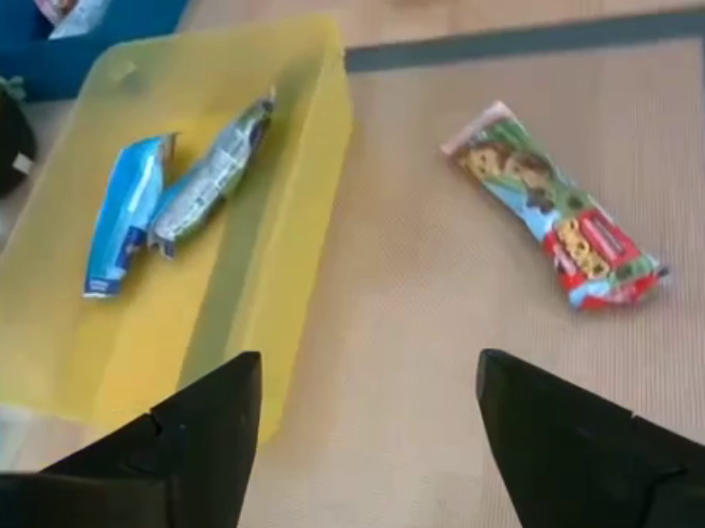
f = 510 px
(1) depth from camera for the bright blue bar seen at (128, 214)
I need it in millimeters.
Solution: 348mm.
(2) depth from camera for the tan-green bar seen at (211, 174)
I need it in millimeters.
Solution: 337mm.
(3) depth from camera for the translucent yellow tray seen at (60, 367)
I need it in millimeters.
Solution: 326mm.
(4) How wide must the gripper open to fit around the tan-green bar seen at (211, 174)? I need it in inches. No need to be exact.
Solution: 1in.
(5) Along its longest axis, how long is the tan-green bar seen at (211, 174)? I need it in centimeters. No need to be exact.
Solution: 12cm.
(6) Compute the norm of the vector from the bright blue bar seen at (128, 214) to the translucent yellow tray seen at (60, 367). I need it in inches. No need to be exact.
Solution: 4in.
